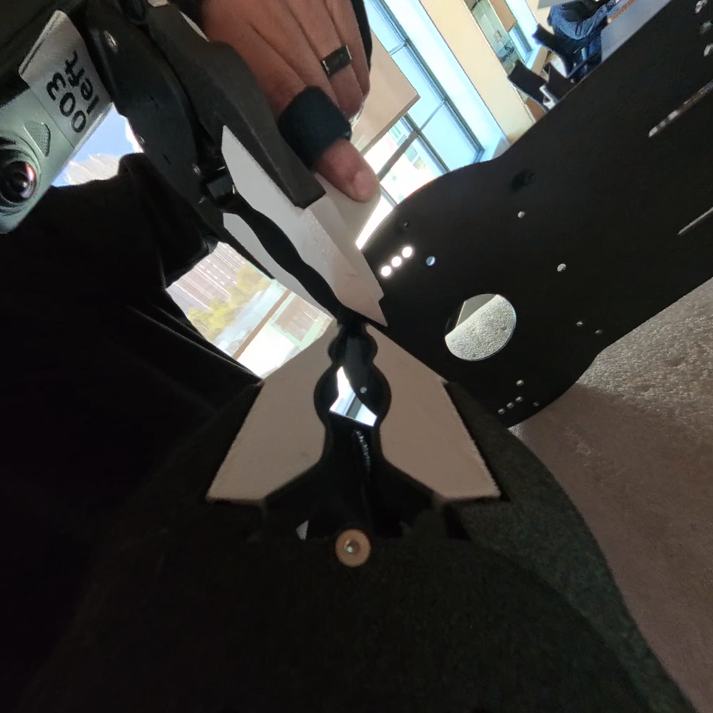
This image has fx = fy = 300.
Please compare the point at 63,45 and the point at 465,51 and say which is nearer to the camera. Tell me briefly.

The point at 63,45, it seems.

Which would the camera see as farther away: the point at 72,27 or the point at 415,186? Answer in a sentence.

The point at 415,186 is farther.

Which of these two is further from the camera: the point at 36,199, the point at 154,440? Tell me briefly.

Looks like the point at 154,440.

Estimate how far from the lens the point at 459,268 is. Answer in mm. Answer in a sentence.

That's 148 millimetres.

